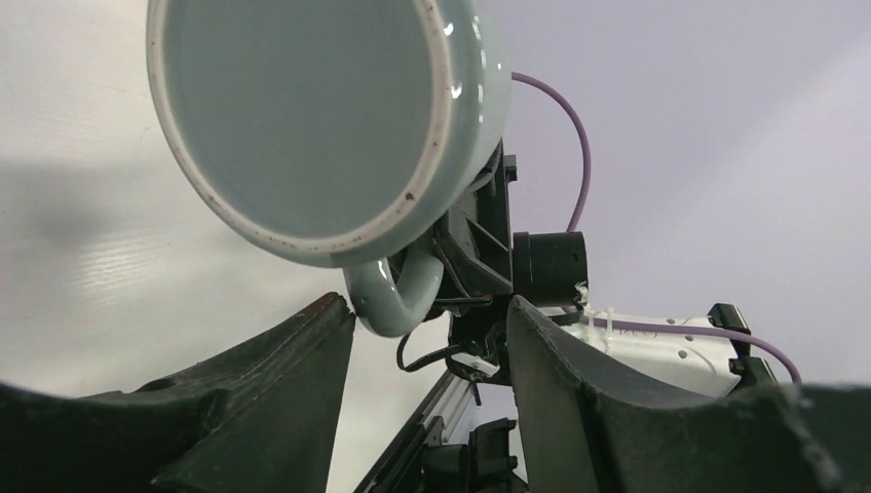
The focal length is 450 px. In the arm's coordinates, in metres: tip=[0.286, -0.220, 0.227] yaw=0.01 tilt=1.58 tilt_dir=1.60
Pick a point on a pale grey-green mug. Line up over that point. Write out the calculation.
Pale grey-green mug: at (331, 100)
Where the gripper would land: (397, 307)
Offset right in the image ≈ -0.065 m
Offset up in the image ≈ 0.024 m
Image right, in the arm's axes = (cos(yaw), sin(yaw)) = (cos(0.01), sin(0.01)) = (1.000, 0.010)
Image up, in the arm's axes = (-sin(yaw), cos(yaw)) = (-0.010, 1.000)
Move = offset right × image right + offset up × image up = -0.065 × (1.000, 0.010) + 0.024 × (-0.010, 1.000) = (-0.065, 0.023) m
Goal = tip + move = (0.286, -0.220) + (-0.065, 0.023) = (0.221, -0.197) m
Length of the move = √((-0.065)² + 0.023²) = 0.069 m
Lined up to begin with (within 0.02 m)? 0.069 ≥ 0.02, so no
